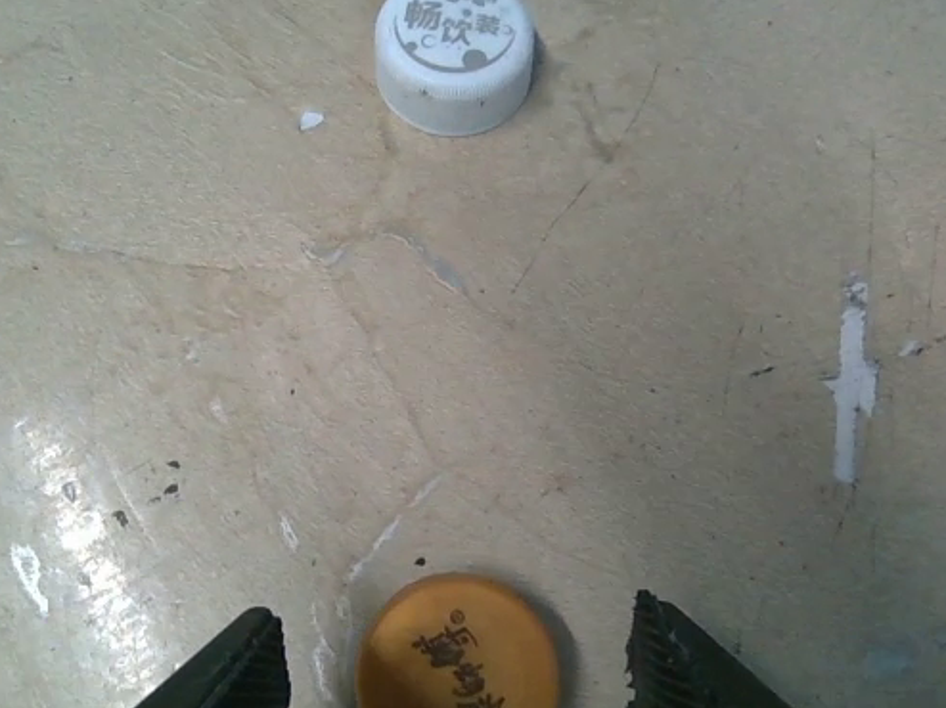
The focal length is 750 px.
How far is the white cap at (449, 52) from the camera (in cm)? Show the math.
Actual size ~ 2.9 cm
Edges: (376, 52), (533, 52)
Size in pixels = 533 - 376 = 157 px
Distance from the camera = focal length * actual size / size in pixels = 750 * 2.9 / 157 = 13.9 cm
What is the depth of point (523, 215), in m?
0.138
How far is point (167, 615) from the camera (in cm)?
11.8
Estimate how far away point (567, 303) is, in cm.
13.3
